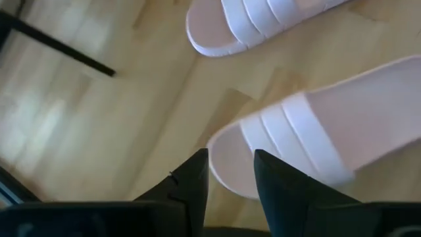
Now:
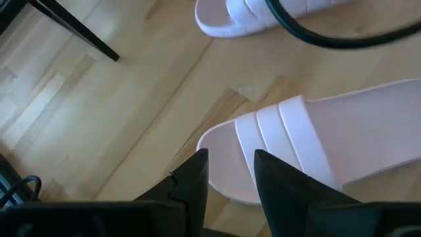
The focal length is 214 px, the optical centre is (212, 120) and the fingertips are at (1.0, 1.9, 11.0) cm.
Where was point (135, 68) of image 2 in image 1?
[132, 80]
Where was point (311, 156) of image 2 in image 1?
[319, 148]
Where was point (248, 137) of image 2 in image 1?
[256, 137]
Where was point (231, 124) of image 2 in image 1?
[237, 125]
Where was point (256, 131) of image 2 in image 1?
[263, 131]
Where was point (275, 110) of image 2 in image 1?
[279, 109]
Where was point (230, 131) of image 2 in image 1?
[237, 133]
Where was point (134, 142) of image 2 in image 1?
[145, 153]
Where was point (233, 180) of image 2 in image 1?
[246, 180]
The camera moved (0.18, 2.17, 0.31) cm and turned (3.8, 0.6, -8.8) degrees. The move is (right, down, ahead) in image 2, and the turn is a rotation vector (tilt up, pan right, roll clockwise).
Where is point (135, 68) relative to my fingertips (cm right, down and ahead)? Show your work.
Same point in image 1: (132, 80)
Lens distortion: small
With the camera's turn undone = (132, 80) rotated by (-3.8, -0.6, 8.8) degrees = (136, 83)
Shift in y = 83 - 68 = 15 px
Pixels from centre = 83 - 120 = -37 px
Depth = (focal length * move down - pixels from centre * move ahead) / shift = (214 * 2.17 - (-37) * 0.31) / 15 = (464.38 - (-11.47)) / 15 = 475.85 / 15 = 31.7 cm
Right of the camera = (x - centre x) * depth / focal length = (135 - 212) * 31.7 / 214 = -11.4 cm
Down from the camera = (y - centre y) * depth / focal length = (68 - 120) * 31.7 / 214 = -7.7 cm
From the fingertips = (right, down, depth) - fingertips = (-11.4, -7.7, 31.7) - (1.0, 1.9, 11.0) = (-12.4, -9.6, 20.7) cm
Is that point where the fingertips would close? no
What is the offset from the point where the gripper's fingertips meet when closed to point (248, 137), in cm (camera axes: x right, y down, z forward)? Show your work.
Same point in image 1: (256, 137)
Lens distortion: small
With the camera's turn undone = (256, 137) rotated by (-3.8, -0.6, 8.8) degrees = (250, 158)
Shift in y = 158 - 137 = 21 px
Pixels from centre = 158 - 120 = 38 px
Depth = (focal length * move down - pixels from centre * move ahead) / shift = (214 * 2.17 - 38 * 0.31) / 21 = (464.38 - 11.78) / 21 = 452.6 / 21 = 21.6 cm
Right of the camera = (x - centre x) * depth / focal length = (248 - 212) * 21.6 / 214 = 3.6 cm
Down from the camera = (y - centre y) * depth / focal length = (137 - 120) * 21.6 / 214 = 1.7 cm
From the fingertips = (right, down, depth) - fingertips = (3.6, 1.7, 21.6) - (1.0, 1.9, 11.0) = (2.6, -0.2, 10.6) cm
Is that point where the fingertips would close? no
